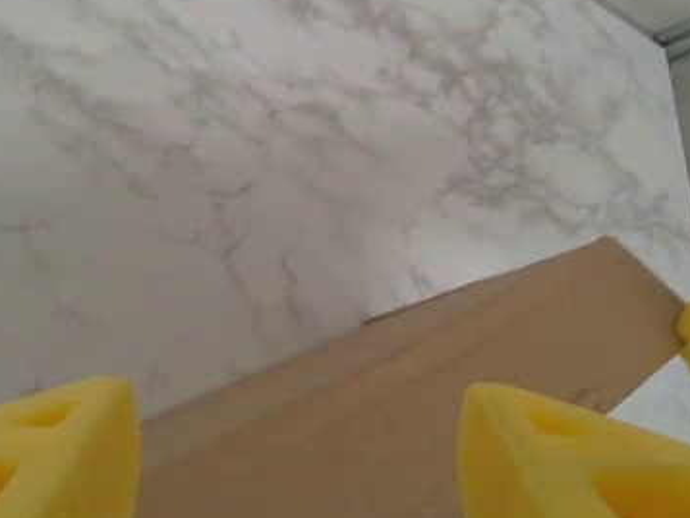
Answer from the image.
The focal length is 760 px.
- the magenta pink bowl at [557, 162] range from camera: No magenta pink bowl visible.
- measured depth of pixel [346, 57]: 48 cm.
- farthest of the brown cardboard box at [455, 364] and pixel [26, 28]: Pixel [26, 28].
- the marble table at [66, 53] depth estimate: 35 cm.
